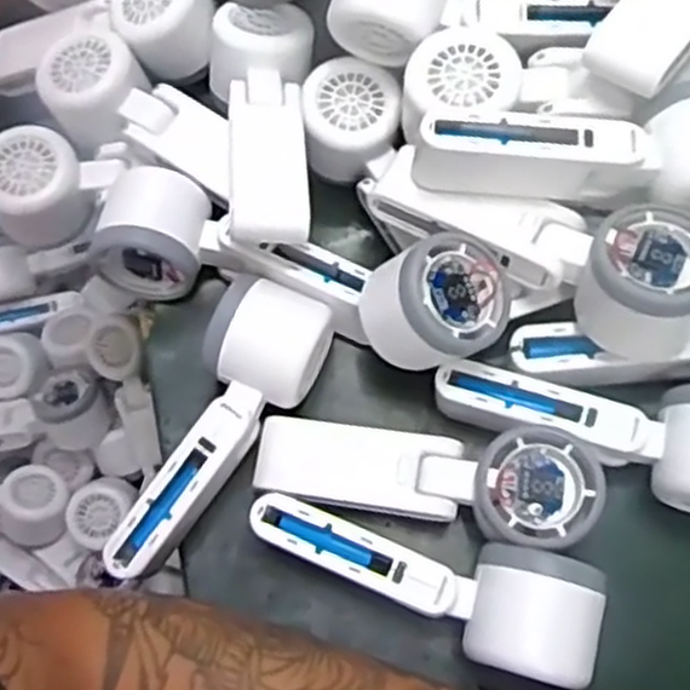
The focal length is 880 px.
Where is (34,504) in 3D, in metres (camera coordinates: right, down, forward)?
(-0.265, 0.135, 0.742)

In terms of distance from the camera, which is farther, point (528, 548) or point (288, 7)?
point (288, 7)

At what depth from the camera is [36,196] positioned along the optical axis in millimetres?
487

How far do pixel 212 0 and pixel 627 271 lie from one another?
0.28 metres

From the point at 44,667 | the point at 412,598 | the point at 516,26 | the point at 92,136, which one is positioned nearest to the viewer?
the point at 44,667

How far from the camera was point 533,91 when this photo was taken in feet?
1.47

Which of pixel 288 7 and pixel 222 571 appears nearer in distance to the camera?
pixel 222 571

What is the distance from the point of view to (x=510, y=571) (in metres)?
0.41

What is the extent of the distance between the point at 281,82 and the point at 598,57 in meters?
0.17

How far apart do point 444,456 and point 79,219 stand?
0.25 m

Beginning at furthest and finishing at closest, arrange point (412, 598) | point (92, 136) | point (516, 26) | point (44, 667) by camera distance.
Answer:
1. point (92, 136)
2. point (516, 26)
3. point (412, 598)
4. point (44, 667)

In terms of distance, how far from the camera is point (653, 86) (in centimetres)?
41.7

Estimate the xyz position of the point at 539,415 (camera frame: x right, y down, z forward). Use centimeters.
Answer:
(9.5, 3.4, 43.9)

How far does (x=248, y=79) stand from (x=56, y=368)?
1.248 ft

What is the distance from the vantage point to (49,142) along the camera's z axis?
0.49 m

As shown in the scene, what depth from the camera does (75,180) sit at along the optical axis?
1.638 ft

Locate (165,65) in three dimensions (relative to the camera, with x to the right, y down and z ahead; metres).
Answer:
(-0.106, -0.164, 0.510)

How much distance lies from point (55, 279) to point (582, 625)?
61.0 centimetres

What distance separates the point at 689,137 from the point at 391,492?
0.22 meters

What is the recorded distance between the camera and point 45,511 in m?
0.74

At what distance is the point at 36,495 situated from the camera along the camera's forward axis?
74.7 cm

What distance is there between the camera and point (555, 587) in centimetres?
40.4

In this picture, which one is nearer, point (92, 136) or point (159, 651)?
point (159, 651)
